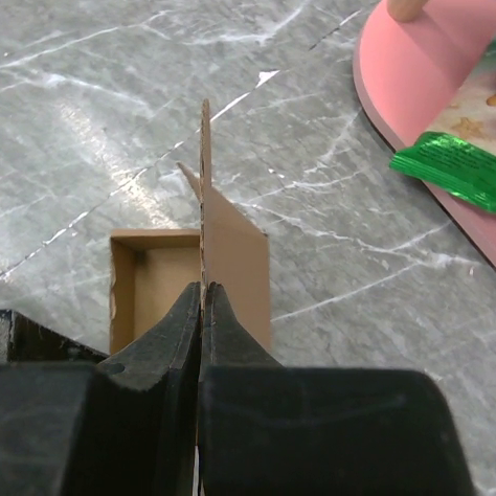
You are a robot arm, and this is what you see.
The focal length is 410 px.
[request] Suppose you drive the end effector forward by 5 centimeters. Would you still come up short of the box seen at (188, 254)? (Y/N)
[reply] Y
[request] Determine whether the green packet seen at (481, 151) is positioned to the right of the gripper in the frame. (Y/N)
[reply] Y
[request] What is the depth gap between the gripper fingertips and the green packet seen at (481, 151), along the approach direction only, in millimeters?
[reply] Roughly 169 millimeters ahead of the tips.
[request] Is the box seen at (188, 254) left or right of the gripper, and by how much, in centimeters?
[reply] For the box seen at (188, 254): 2.0 centimeters left.
